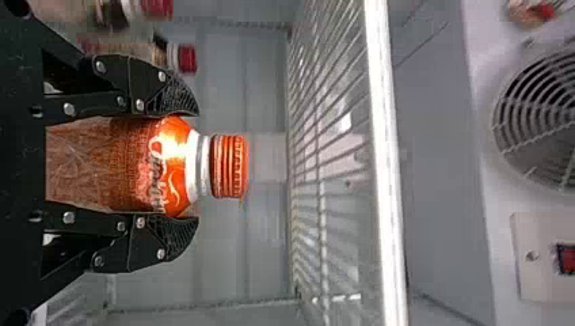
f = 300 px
extra depth of the orange cap at pixel (229,166) over the spot at pixel (101,84) (centimeters) = 3
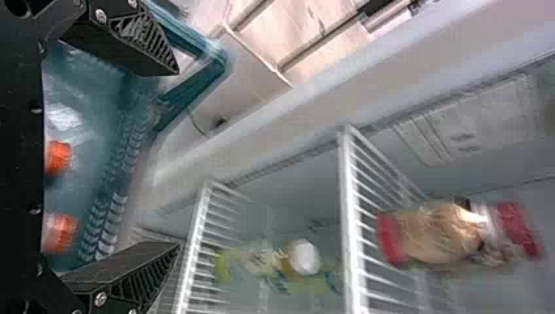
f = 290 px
extra depth of the spot at pixel (212,166) over the spot at pixel (529,58) (centimeters) = 24
